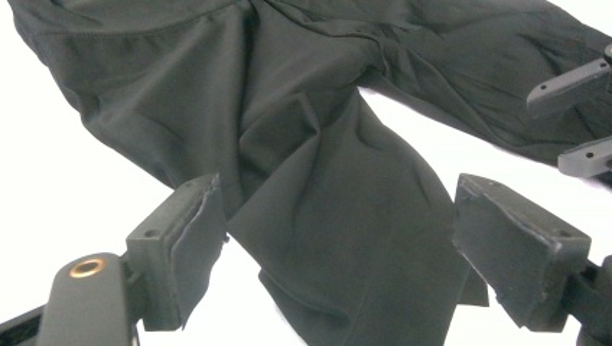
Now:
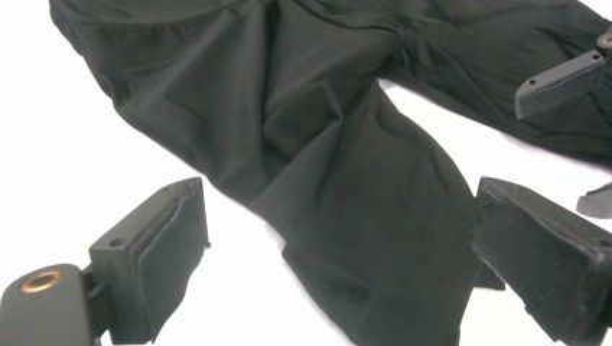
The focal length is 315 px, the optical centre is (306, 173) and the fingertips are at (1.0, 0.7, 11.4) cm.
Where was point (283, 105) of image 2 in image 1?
[259, 119]
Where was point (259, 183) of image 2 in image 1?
[234, 202]
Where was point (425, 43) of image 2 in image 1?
[406, 52]
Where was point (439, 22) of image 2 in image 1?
[421, 29]
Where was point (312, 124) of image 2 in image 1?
[289, 139]
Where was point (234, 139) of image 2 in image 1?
[208, 155]
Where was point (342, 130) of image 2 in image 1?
[320, 144]
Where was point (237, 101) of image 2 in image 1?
[212, 114]
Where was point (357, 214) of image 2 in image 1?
[337, 232]
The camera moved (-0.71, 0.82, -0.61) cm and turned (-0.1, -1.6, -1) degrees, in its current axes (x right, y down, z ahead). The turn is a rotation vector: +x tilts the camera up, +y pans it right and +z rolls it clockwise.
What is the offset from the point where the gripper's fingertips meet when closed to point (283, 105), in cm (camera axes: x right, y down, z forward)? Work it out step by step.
In image 1: (259, 119)
Lens distortion: small
Without the rotation = (259, 119) rotated by (0.1, 1.6, 1) degrees = (269, 118)
Disparity in x = 269 - 283 = -14 px
Pixels from centre = 269 - 306 = -37 px
Depth = (focal length · move right - pixels from centre · move ahead) / disparity = (315 · (-0.71) - (-37) · (-0.61)) / (-14) = (-223.65 - 22.57) / (-14) = -246.22 / (-14) = 17.6 cm
Right of the camera = (x - centre x) · depth / focal length = (283 - 306) · 17.6 / 315 = -1.3 cm
Down from the camera = (y - centre y) · depth / focal length = (105 - 173) · 17.6 / 315 = -3.8 cm
Offset = (right, down, depth) - fingertips = (-1.3, -3.8, 17.6) - (1.0, 0.7, 11.4) = (-2.3, -4.5, 6.2) cm
Between the fingers? no
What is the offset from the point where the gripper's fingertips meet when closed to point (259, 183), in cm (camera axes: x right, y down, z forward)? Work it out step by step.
In image 1: (234, 202)
Lens distortion: small
Without the rotation = (234, 202) rotated by (0.1, 1.6, 1) degrees = (243, 200)
Disparity in y = 200 - 183 = 17 px
Pixels from centre = 200 - 173 = 27 px
Depth = (focal length · move down - pixels from centre · move ahead) / disparity = (315 · 0.82 - 27 · (-0.61)) / 17 = (258.3 - (-16.47)) / 17 = 274.77 / 17 = 16.2 cm
Right of the camera = (x - centre x) · depth / focal length = (259 - 306) · 16.2 / 315 = -2.4 cm
Down from the camera = (y - centre y) · depth / focal length = (183 - 173) · 16.2 / 315 = 0.5 cm
Offset = (right, down, depth) - fingertips = (-2.4, 0.5, 16.2) - (1.0, 0.7, 11.4) = (-3.4, -0.2, 4.8) cm
Between the fingers? no
